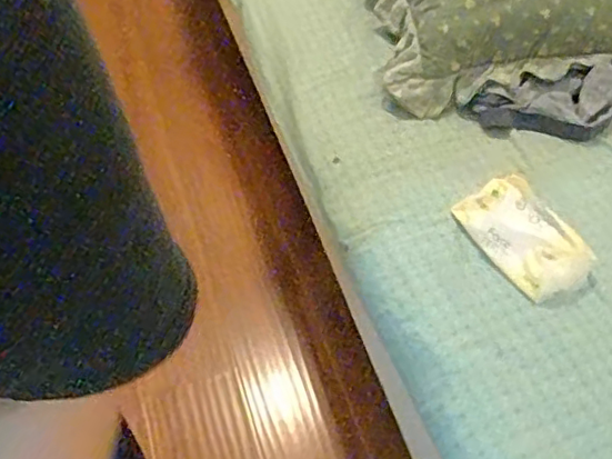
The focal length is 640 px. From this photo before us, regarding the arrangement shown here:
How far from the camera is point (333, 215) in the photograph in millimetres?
911

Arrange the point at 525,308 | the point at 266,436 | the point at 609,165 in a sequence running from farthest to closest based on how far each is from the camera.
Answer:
the point at 266,436
the point at 609,165
the point at 525,308

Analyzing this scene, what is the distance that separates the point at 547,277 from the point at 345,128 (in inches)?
15.07

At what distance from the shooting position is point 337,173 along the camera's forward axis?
94.3cm

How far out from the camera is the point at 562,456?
65.5cm

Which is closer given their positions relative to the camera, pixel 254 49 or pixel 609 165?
pixel 609 165

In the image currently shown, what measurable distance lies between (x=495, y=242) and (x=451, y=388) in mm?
205

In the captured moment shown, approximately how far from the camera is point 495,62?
97.4 centimetres

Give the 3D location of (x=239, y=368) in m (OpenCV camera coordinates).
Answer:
(-0.126, 0.269, 1.271)

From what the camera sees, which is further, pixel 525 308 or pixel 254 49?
pixel 254 49

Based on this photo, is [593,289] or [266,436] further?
[266,436]

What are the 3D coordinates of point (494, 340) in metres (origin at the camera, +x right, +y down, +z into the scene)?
(0.225, 0.132, 0.746)

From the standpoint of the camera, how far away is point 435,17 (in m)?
0.987

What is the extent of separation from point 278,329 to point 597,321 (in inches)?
26.61

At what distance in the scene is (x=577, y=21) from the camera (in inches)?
38.75

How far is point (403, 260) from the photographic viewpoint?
2.714ft

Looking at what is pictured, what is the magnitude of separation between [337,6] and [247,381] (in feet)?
2.416

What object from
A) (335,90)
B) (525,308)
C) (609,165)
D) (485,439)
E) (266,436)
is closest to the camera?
(485,439)

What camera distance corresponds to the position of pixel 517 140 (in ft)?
3.149

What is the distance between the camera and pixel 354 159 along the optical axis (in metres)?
0.940

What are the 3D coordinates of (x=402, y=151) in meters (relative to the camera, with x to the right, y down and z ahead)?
(0.144, -0.116, 0.943)

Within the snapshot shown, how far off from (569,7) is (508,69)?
0.141 m

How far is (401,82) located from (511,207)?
280mm
